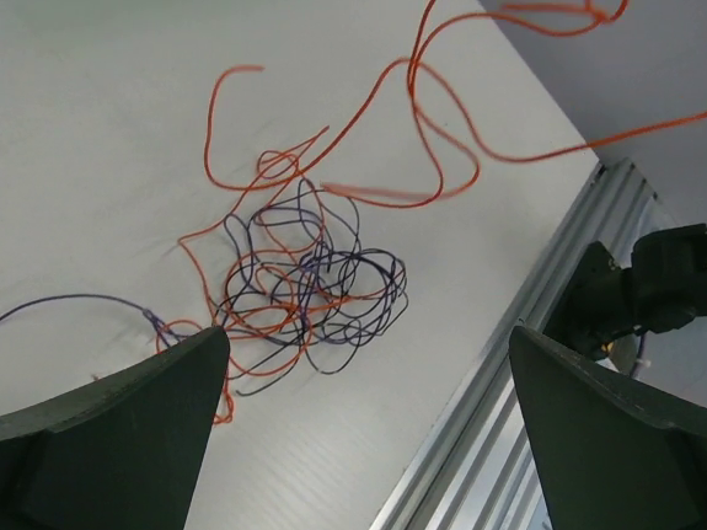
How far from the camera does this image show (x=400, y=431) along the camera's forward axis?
0.39 meters

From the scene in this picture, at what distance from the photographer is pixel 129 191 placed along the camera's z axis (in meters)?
0.34

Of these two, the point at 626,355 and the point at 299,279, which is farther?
the point at 626,355

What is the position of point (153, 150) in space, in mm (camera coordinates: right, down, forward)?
(-151, -85, 363)

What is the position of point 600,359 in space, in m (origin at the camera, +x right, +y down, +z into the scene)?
(0.274, 0.106, 0.524)

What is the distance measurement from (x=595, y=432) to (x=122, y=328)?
0.974 feet

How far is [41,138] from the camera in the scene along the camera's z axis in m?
0.33

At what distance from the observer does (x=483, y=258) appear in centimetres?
49.9

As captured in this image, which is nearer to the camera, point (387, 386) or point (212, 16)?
point (387, 386)

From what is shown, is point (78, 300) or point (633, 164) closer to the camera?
point (78, 300)

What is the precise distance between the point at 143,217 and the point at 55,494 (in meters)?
0.30

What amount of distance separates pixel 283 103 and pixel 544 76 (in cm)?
47.5

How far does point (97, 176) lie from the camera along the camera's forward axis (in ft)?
1.10

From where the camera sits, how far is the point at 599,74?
0.68m

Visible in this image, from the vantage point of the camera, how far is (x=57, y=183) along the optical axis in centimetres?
32.3

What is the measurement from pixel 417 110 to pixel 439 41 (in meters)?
0.12

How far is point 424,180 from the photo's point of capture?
19.40 inches

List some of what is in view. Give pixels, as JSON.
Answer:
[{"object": "lifted orange-red strand", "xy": [467, 140]}]
